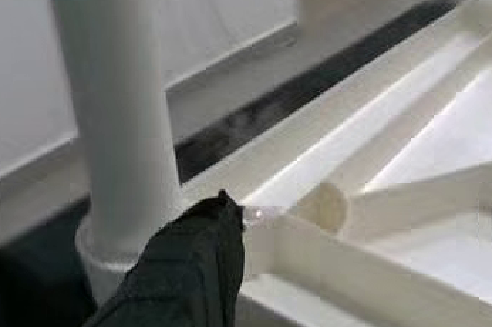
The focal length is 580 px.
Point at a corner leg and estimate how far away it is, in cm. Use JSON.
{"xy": [107, 31], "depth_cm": 20.0}
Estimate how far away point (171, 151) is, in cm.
23.1
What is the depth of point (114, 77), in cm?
20.8
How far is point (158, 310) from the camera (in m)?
0.068
